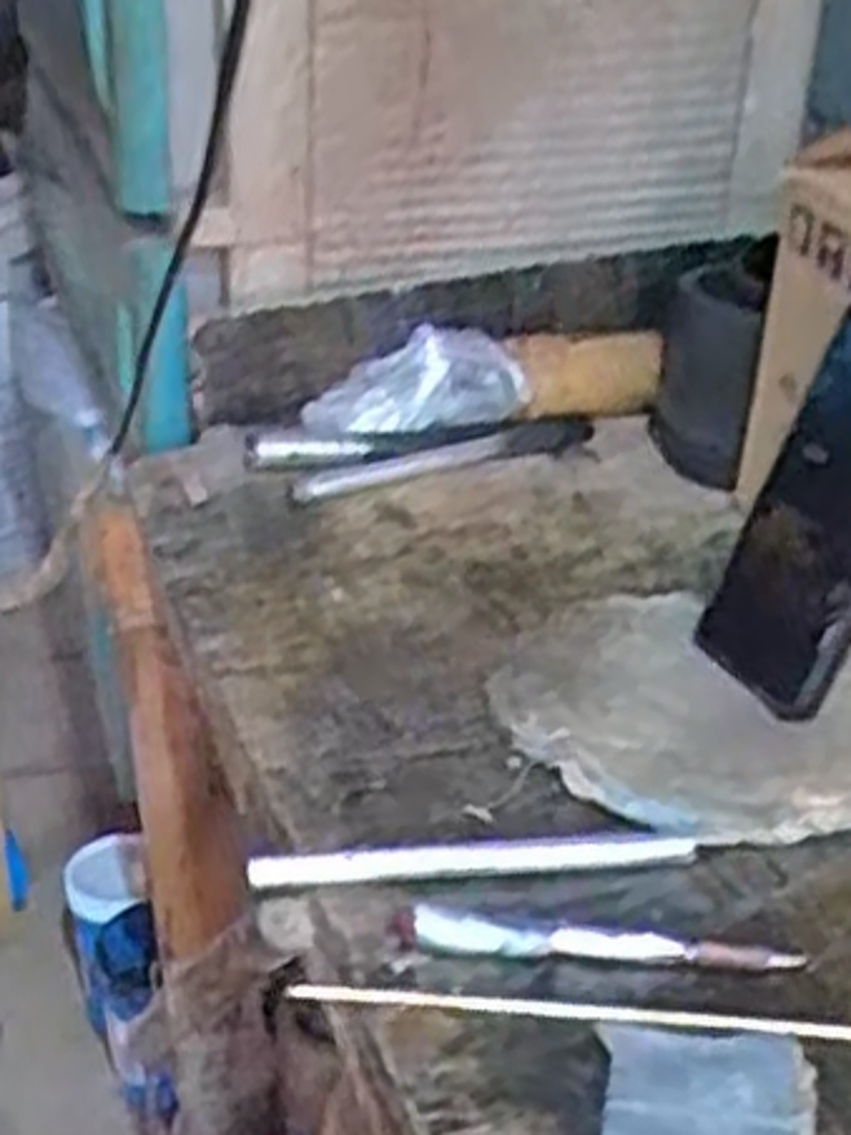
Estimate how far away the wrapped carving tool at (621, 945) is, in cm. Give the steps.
Edge pixels: (391, 921), (795, 971)
True span across the line of sight: about 14.0 cm
Apparent span = sqrt((795 - 391)^2 + (971 - 921)^2) = 407 px
Focal length: about 1570 px
Depth = focal length * true span / apparent span = 1570 * 14.0 / 407 = 54.0 cm
